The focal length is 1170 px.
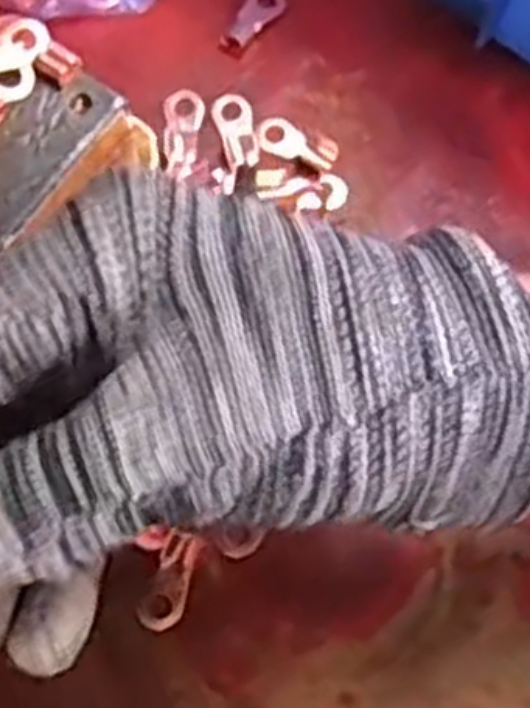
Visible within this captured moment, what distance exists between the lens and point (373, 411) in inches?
7.50

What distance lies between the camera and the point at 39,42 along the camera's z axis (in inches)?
10.96

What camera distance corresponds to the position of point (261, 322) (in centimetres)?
19.0

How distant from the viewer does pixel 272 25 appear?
1.160 ft

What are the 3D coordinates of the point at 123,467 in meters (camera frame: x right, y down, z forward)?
(-0.023, 0.018, 0.187)

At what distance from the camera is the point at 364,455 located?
7.56 inches

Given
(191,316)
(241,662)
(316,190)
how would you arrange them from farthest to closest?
(316,190) → (241,662) → (191,316)

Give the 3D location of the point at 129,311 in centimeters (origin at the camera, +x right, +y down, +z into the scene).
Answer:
(-2.3, -0.7, 20.0)

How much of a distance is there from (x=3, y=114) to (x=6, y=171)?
0.57 inches

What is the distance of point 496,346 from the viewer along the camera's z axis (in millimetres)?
196

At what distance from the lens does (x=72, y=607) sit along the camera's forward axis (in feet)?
0.691

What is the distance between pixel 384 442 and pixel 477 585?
0.412ft

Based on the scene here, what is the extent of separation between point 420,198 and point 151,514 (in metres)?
0.177

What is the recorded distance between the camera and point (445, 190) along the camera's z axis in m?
0.340

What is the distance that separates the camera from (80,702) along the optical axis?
0.294 metres

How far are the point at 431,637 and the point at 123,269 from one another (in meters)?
0.148

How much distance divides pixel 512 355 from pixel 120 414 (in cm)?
6.5

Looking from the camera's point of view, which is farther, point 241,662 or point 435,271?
point 241,662

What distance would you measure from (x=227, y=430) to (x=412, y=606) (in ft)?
0.444

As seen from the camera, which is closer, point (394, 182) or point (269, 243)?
point (269, 243)

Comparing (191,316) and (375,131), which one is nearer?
(191,316)

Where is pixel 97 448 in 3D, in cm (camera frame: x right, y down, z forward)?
(-2.7, 1.5, 18.7)

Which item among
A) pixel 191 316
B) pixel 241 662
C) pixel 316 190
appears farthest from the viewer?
pixel 316 190
